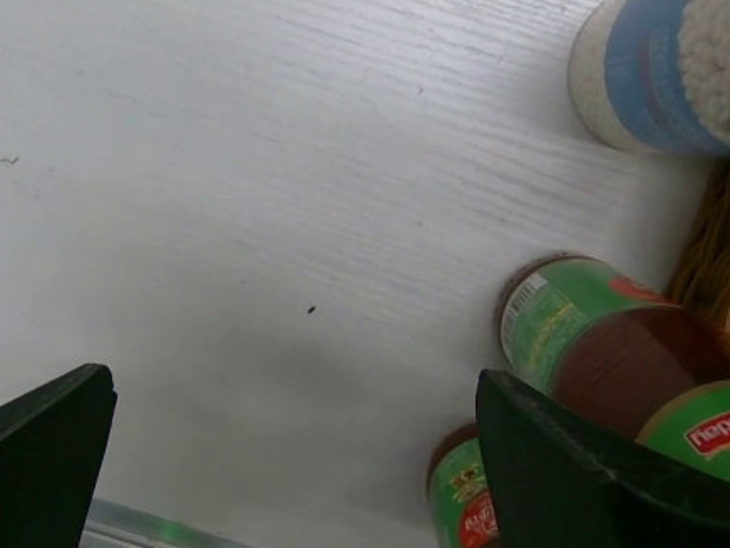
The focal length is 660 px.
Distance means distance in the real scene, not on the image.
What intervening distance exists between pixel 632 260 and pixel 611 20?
3.73 inches

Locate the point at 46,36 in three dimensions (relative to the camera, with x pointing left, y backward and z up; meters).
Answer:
(0.123, -0.248, 0.092)

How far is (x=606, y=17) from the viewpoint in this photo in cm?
22.4

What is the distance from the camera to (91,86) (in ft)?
0.827

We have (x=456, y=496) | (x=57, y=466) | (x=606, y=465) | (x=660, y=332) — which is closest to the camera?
(x=606, y=465)

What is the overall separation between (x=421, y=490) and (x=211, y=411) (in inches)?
3.87

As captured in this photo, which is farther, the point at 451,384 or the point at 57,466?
the point at 451,384

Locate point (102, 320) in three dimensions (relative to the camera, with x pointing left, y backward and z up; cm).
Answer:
(11.1, -27.1, -2.0)

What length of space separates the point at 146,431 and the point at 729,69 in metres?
0.247

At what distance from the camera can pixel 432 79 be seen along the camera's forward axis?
25.3 cm

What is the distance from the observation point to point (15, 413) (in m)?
0.106

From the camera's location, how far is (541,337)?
0.209 metres

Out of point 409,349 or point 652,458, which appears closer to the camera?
point 652,458

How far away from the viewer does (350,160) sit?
259mm

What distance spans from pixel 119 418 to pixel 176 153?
118 millimetres

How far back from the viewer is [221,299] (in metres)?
0.269

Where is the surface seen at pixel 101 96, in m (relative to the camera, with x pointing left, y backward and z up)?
(0.103, -0.253, 0.069)

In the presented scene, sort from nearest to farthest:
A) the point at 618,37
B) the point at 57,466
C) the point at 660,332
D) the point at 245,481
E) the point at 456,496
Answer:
the point at 57,466
the point at 660,332
the point at 618,37
the point at 456,496
the point at 245,481

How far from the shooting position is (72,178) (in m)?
0.259

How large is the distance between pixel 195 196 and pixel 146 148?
27mm

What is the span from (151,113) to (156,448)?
0.471 ft

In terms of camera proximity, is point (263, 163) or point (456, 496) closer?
point (456, 496)

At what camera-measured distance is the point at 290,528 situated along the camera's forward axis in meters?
0.291
